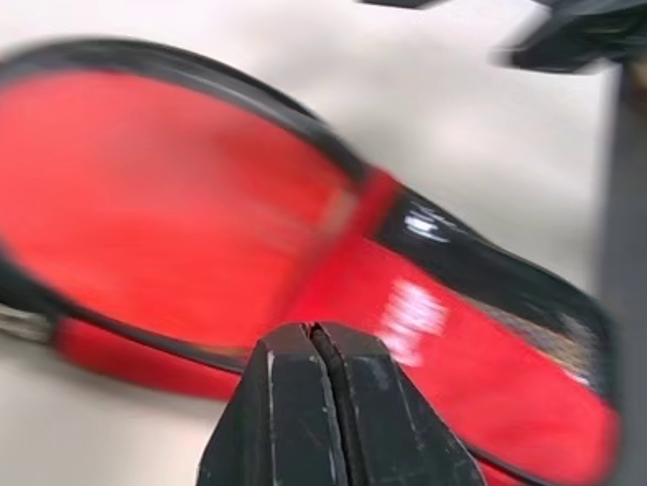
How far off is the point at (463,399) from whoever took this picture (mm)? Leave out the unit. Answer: 212
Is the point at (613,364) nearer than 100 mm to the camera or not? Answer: No
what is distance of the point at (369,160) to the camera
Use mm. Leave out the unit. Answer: 352
